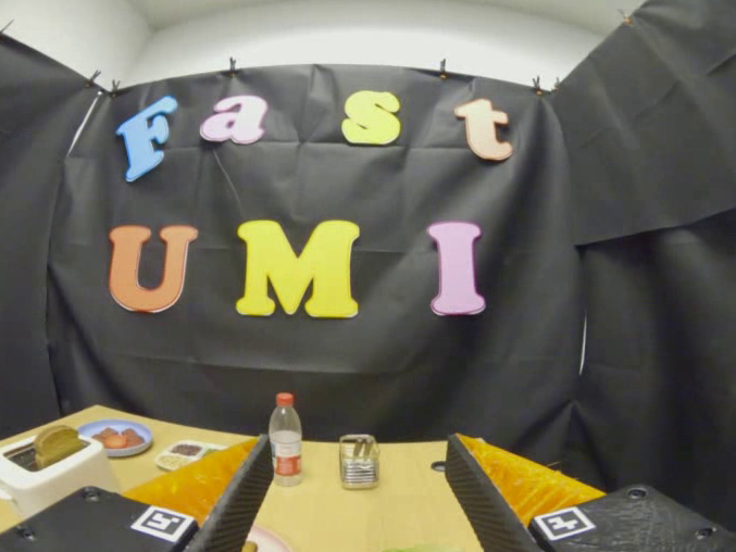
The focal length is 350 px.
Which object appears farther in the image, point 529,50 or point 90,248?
point 529,50

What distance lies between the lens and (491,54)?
120.0cm

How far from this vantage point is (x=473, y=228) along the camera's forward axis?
103.1 cm

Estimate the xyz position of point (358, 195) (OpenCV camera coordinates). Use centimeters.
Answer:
(-3.0, -28.1, 103.6)

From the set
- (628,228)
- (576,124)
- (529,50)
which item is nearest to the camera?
(628,228)

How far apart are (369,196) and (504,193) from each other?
0.439 metres

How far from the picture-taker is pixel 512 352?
97.3 cm

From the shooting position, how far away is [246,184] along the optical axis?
1.003 metres

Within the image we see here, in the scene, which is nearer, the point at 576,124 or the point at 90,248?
the point at 90,248

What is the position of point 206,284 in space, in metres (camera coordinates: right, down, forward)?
(-0.476, 0.025, 0.954)

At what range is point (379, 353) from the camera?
0.961 metres

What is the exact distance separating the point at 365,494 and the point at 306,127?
1171mm

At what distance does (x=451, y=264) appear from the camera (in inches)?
39.76

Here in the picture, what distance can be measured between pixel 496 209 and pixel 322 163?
1.864 feet

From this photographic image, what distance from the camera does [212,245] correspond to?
3.191 feet

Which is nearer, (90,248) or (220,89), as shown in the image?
(90,248)

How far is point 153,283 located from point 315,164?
2.152 ft

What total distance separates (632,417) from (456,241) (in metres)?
0.787

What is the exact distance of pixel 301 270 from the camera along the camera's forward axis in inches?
38.88

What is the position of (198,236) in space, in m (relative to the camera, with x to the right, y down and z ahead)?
(-0.515, -0.141, 0.971)

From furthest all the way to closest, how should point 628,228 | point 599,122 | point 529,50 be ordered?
point 529,50 → point 599,122 → point 628,228

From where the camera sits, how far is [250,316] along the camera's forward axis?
95.5cm

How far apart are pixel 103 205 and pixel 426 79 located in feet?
4.275
